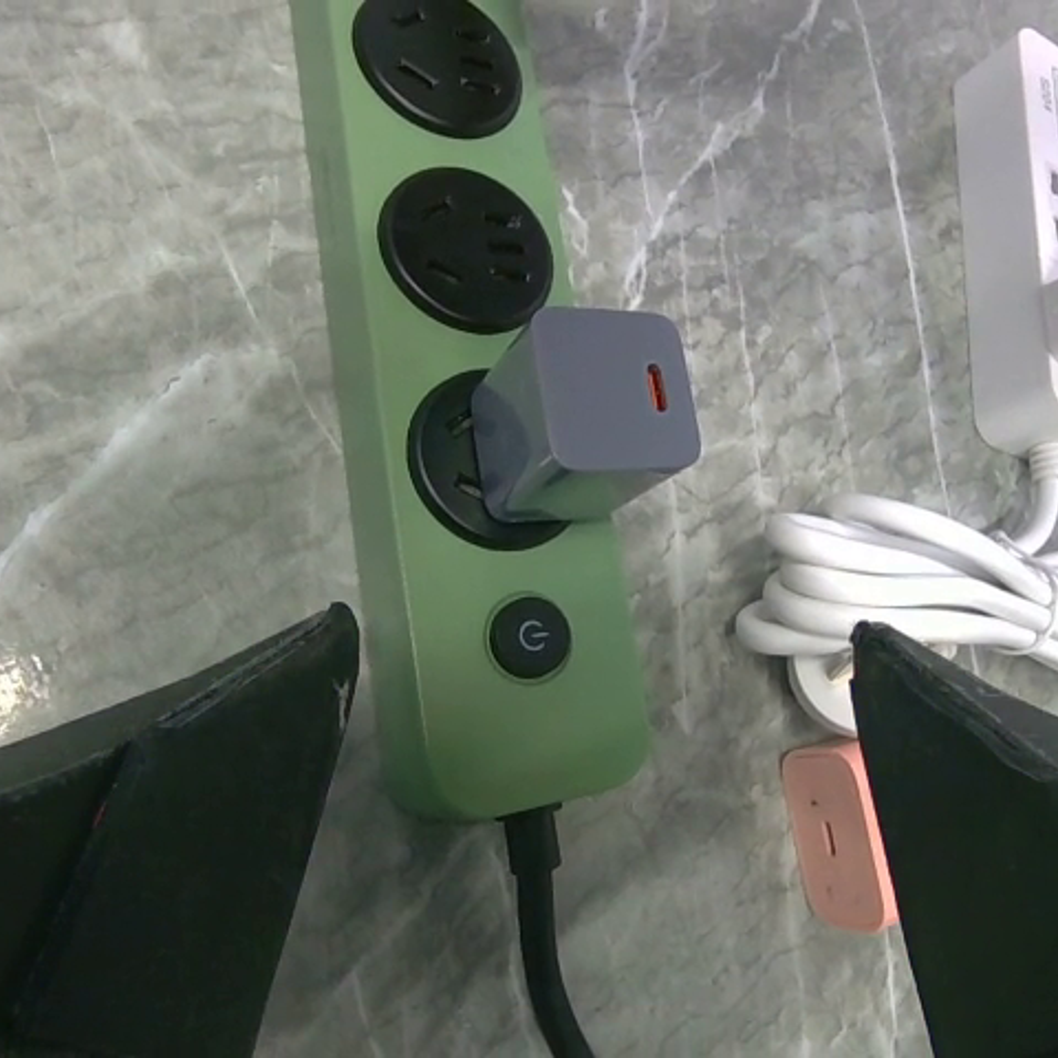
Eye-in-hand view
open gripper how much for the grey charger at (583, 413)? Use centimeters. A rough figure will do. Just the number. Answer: 4
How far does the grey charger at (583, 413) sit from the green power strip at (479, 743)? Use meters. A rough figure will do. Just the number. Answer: 0.06
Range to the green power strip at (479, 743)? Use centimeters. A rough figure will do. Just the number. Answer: 15
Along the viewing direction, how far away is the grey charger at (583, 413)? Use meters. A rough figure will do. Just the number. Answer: 0.14
